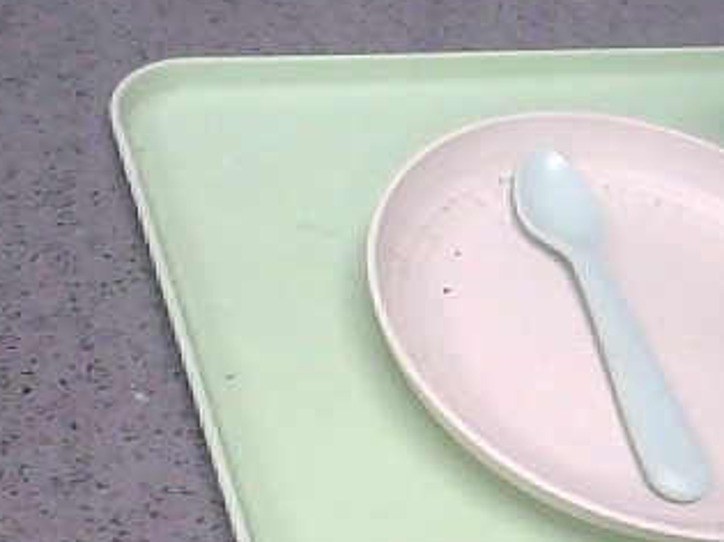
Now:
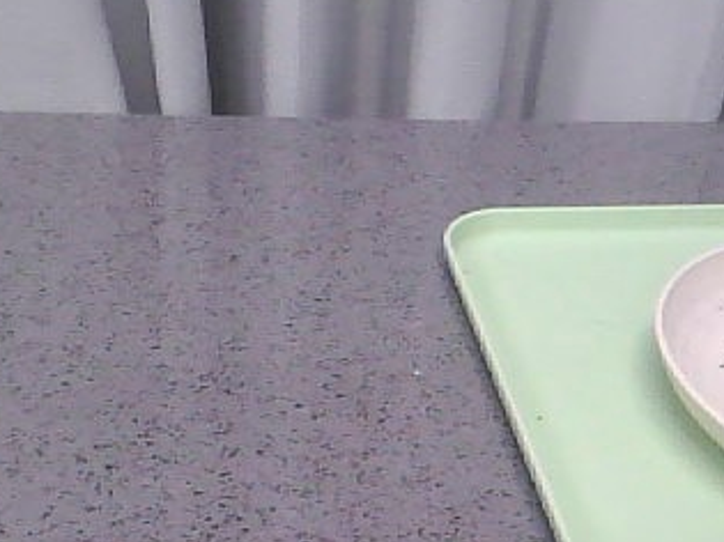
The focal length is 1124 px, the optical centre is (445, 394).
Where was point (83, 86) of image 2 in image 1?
out of view
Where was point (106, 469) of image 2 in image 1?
out of view
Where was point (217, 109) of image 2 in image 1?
out of view
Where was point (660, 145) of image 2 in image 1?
out of view
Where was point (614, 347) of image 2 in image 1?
[322, 263]
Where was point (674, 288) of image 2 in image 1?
[391, 198]
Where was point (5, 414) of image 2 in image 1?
out of view
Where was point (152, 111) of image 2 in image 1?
out of view
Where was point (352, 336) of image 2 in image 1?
out of view
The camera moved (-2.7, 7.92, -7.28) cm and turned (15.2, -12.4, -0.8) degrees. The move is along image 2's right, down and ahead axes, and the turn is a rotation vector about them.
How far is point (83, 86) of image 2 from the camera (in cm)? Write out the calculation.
Same point in image 1: out of view, so can't triangulate
Estimated depth ≈ 61.1 cm
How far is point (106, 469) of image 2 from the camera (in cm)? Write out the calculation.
Same point in image 1: out of view, so can't triangulate
Estimated depth ≈ 38.2 cm
